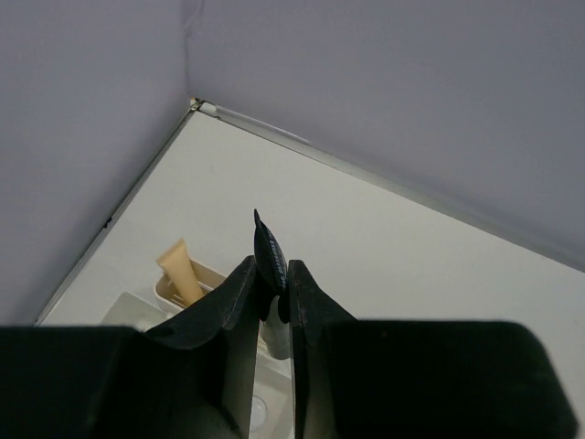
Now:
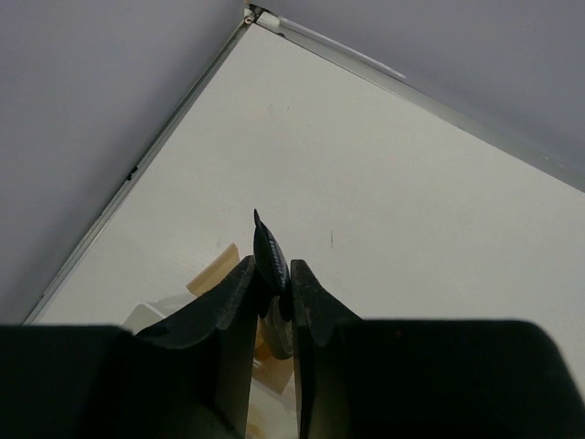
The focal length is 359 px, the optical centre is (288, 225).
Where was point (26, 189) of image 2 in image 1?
[37, 231]
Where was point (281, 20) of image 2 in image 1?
[217, 107]
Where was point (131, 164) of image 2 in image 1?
[106, 216]
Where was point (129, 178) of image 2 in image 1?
[105, 226]
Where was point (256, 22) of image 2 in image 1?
[199, 109]
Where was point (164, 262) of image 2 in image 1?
[136, 282]
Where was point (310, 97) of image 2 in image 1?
[241, 159]
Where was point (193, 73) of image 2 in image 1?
[153, 147]
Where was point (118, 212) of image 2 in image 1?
[99, 249]
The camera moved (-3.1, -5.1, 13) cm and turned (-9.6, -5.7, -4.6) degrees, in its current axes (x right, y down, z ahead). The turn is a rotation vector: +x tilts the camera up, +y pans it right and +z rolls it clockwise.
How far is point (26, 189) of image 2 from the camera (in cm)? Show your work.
Same point in image 1: (37, 231)
Lens distortion: small
Corrected for the turn = (37, 231) rotated by (9.6, 5.7, 4.6) degrees = (86, 154)
Parallax in x = 86 - 26 = 60 px
Pixels from centre = 86 - 288 = -202 px
Depth = (focal length * move right - pixels from centre * move ahead) / parallax = (359 * (-3.1) - (-202) * 13) / 60 = (-1112.9 - (-2626)) / 60 = 1513.1 / 60 = 25.2 cm
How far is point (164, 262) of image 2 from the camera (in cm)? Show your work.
Same point in image 1: (136, 282)
Lens distortion: small
Corrected for the turn = (136, 282) rotated by (9.6, 5.7, 4.6) degrees = (176, 210)
Parallax in y = 210 - 262 = -52 px
Pixels from centre = 210 - 225 = -15 px
Depth = (focal length * move down - pixels from centre * move ahead) / parallax = (359 * (-5.1) - (-15) * 13) / (-52) = (-1830.9 - (-195)) / (-52) = -1635.9 / (-52) = 31.5 cm
